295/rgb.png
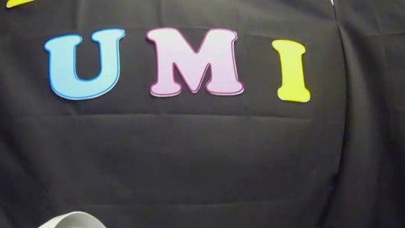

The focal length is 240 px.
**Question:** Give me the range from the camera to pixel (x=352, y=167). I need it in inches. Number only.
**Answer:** 37.2

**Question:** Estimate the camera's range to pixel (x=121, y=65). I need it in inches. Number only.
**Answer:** 33.6

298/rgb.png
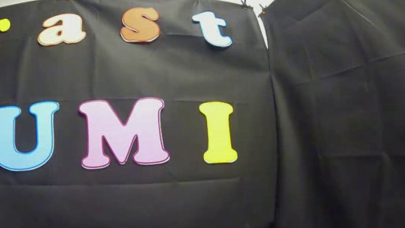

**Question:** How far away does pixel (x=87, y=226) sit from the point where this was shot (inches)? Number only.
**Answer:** 29.6

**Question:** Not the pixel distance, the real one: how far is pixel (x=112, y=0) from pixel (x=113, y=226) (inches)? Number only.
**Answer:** 49.3

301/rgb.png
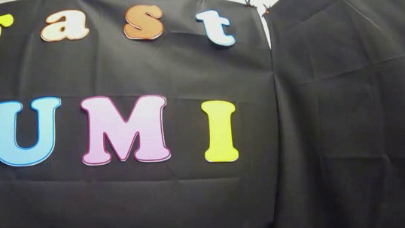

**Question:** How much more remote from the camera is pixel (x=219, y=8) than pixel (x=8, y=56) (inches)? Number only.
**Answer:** 19.4

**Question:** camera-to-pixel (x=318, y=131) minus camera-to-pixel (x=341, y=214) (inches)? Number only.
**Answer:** 7.9

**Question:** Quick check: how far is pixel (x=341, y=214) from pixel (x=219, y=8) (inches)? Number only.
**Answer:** 52.1

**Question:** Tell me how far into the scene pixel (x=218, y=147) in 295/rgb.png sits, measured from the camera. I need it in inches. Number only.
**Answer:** 35.6

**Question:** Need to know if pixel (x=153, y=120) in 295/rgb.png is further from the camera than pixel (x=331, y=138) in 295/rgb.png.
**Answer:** no

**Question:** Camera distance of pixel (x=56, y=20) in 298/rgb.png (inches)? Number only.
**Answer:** 37.5

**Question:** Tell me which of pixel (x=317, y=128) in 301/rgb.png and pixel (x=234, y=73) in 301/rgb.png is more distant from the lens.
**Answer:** pixel (x=234, y=73) in 301/rgb.png

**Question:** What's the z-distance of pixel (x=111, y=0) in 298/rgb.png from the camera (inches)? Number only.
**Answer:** 42.9

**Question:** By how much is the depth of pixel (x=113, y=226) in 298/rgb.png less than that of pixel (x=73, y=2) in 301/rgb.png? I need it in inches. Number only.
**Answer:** 8.4

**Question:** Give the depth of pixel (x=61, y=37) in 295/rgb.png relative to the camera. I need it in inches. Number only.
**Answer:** 31.8

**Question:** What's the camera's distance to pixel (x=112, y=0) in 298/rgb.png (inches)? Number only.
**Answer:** 43.1

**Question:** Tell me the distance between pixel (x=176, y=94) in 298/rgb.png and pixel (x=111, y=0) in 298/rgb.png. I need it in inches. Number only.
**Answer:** 27.4

